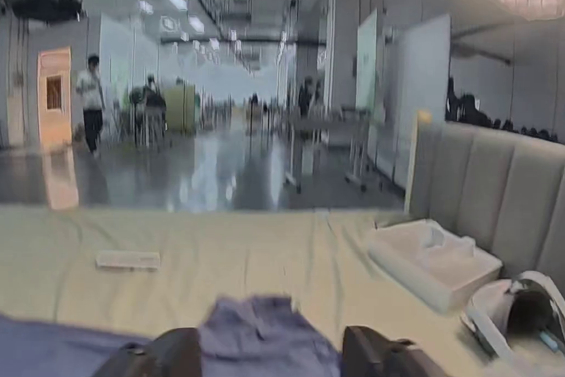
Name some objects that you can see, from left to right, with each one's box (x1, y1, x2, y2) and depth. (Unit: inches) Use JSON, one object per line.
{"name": "white rectangular box", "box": [96, 250, 160, 271], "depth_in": 28.2}
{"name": "white whiteboard", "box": [355, 10, 379, 111], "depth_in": 150.6}
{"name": "white plastic tray", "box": [368, 220, 502, 314], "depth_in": 24.0}
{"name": "white whiteboard", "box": [375, 14, 451, 189], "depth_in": 108.8}

